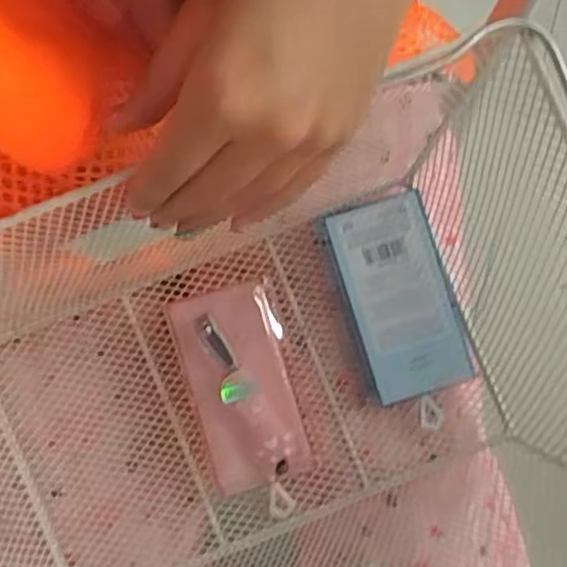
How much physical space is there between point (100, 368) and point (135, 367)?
23mm

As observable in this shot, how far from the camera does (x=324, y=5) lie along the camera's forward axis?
0.650 feet

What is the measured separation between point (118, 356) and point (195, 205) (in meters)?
0.19

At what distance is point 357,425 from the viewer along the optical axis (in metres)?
0.41

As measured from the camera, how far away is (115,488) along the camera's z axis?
41.2cm

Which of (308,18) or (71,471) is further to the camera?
(71,471)

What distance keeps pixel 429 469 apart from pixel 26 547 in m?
0.25

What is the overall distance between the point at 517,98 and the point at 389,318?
15.1 cm

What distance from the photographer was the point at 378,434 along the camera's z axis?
1.347ft

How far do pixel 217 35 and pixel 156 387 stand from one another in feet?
0.86

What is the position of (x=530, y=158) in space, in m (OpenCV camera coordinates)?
(0.115, -0.058, 0.300)

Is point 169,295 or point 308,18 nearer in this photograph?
point 308,18

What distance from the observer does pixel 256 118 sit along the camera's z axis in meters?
0.20

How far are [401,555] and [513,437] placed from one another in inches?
3.99

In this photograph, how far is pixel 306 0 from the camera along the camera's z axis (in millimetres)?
195

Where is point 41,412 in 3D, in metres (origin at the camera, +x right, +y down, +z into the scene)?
(-0.153, 0.082, 0.409)

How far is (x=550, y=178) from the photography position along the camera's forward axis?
0.948ft

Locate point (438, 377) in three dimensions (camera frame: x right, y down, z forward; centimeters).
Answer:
(9.3, 5.6, 38.8)

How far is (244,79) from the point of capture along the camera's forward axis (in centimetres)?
19.4

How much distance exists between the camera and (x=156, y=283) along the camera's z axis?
40.5cm

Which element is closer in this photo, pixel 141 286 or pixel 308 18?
pixel 308 18
